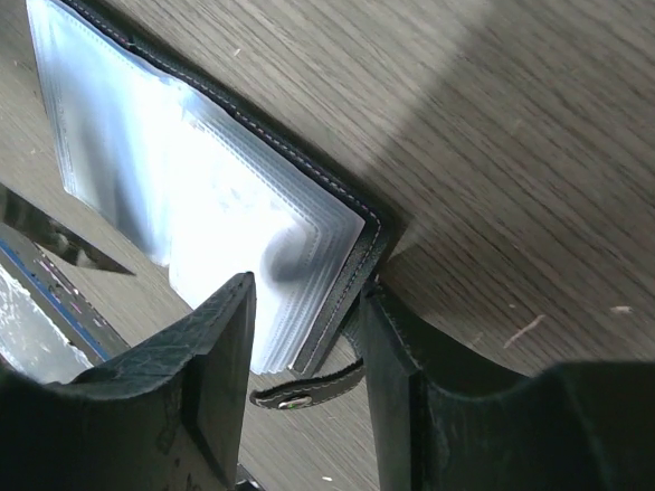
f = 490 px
After spinning the image a full circle, would the wallet seen at (195, 172) lie left or right of centre? Answer: left
If the image were cropped to keep only x < width / 2, would the wallet seen at (195, 172) be cut out? Answer: no
